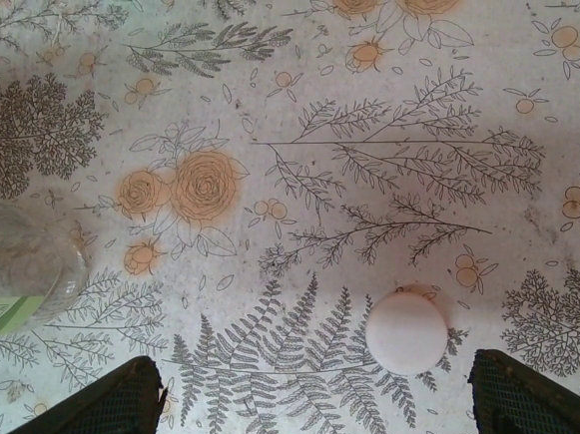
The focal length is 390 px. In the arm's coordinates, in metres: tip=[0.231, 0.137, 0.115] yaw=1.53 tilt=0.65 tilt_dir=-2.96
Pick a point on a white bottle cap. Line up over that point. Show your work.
White bottle cap: at (405, 333)
Spot straight below the gripper: (350, 337)
Offset right in the picture ≈ 0.028 m
Offset up in the picture ≈ 0.002 m
Picture right, in the arm's axes = (cos(yaw), sin(yaw)) = (cos(1.53), sin(1.53)) = (0.041, 0.999)
Picture up, in the arm's axes = (-sin(yaw), cos(yaw)) = (-0.999, 0.041)
Move = offset right · picture right + offset up · picture up = 0.028 · (0.041, 0.999) + 0.002 · (-0.999, 0.041) = (-0.001, 0.028) m
Target = tip + move = (0.231, 0.137) + (-0.001, 0.028) = (0.230, 0.165) m
Distance to move = √((-0.001)² + 0.028²) = 0.028 m
Already lined up (within 0.02 m)? 0.028 ≥ 0.02, so no
